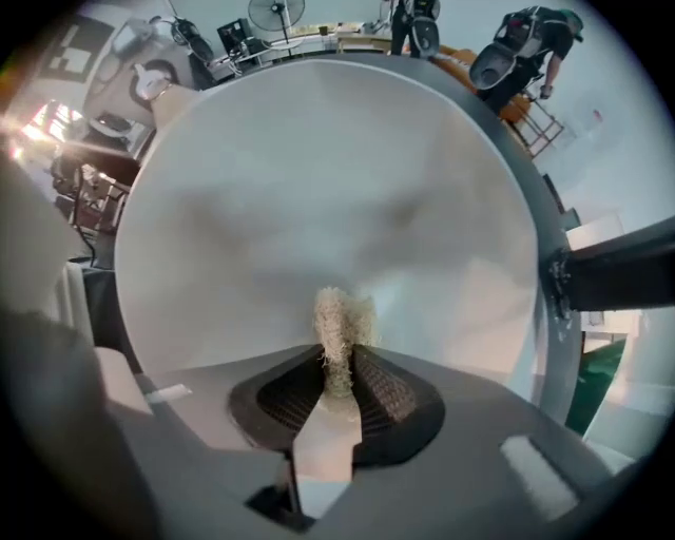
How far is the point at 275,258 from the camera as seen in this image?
136 mm

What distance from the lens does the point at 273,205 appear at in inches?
5.06

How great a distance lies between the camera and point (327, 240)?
0.450 ft

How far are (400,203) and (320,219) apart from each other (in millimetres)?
73

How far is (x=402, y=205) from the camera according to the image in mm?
132

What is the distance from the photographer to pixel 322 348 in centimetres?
9.9

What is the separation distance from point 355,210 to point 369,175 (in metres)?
0.03

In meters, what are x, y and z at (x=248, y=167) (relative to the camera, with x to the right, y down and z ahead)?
(-0.085, -0.091, 0.118)

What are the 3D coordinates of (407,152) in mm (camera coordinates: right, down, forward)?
(61, -104, 120)

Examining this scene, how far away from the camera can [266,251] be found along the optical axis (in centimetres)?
13.5

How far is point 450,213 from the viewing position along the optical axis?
0.13 metres

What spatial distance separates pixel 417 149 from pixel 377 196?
62 millimetres

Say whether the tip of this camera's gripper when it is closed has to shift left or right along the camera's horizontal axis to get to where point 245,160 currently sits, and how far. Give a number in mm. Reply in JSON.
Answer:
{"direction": "left", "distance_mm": 81}

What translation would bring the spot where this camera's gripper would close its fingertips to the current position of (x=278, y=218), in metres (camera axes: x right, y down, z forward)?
(-0.048, -0.095, 0.024)

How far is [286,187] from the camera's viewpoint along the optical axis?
4.96 inches

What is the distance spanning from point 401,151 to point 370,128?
35 mm

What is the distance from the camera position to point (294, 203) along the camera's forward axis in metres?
0.13

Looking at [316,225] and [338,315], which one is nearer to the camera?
[338,315]

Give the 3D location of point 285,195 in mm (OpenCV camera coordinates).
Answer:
(-49, -62, 127)

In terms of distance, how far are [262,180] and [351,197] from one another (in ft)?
0.27

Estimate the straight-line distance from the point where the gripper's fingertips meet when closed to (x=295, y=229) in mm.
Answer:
96

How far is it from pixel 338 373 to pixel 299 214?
12.9 centimetres
